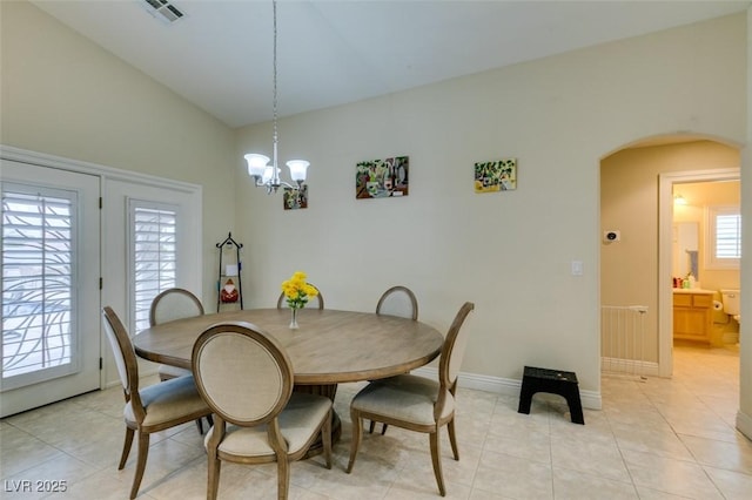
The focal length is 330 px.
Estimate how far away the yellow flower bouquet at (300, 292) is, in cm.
224.0
